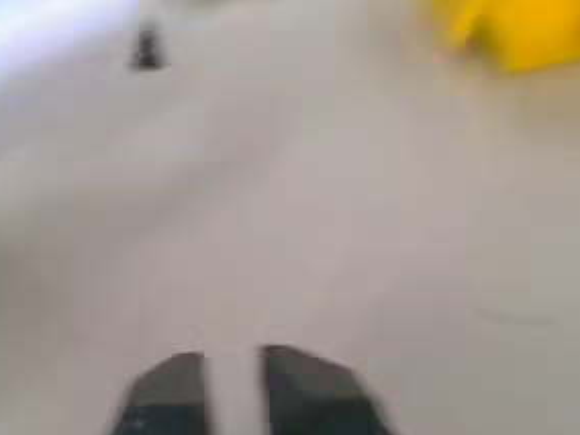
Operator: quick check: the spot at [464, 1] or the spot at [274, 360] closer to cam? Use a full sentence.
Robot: Between the spot at [274, 360] and the spot at [464, 1], the nearer to the camera turns out to be the spot at [274, 360].
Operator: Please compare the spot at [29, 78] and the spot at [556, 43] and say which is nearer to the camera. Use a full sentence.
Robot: For the spot at [29, 78] versus the spot at [556, 43], closer to the camera is the spot at [29, 78].
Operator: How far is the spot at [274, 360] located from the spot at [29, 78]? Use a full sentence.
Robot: Taking depth into account, the spot at [274, 360] and the spot at [29, 78] are 11.6 cm apart.
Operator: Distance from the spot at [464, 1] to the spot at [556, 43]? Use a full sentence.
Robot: The distance separating the spot at [556, 43] and the spot at [464, 1] is roughly 4.3 cm.
